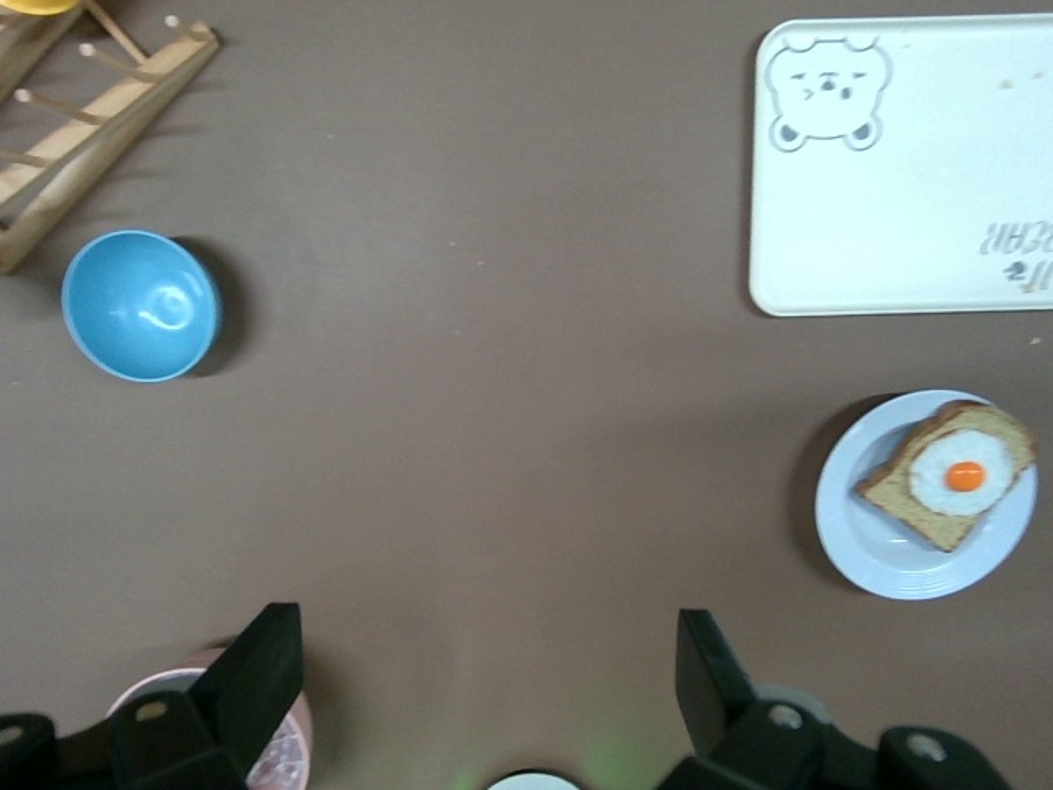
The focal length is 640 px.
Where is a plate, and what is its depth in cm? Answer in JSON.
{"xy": [872, 547], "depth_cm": 65.6}
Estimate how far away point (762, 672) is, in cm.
70.1
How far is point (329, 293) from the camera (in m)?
0.62
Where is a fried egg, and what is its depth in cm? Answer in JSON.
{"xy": [963, 473], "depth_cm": 58.4}
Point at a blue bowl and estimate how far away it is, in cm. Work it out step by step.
Location: (140, 300)
Edges: (88, 357), (190, 255)
Size in pixels = √((190 − 88)² + (357 − 255)²) = 144 px
Real size ≈ 13.2 cm
Depth = focal length × real size ÷ size in pixels = 640 × 13.2 ÷ 144 = 58.7 cm
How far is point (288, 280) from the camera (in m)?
0.62
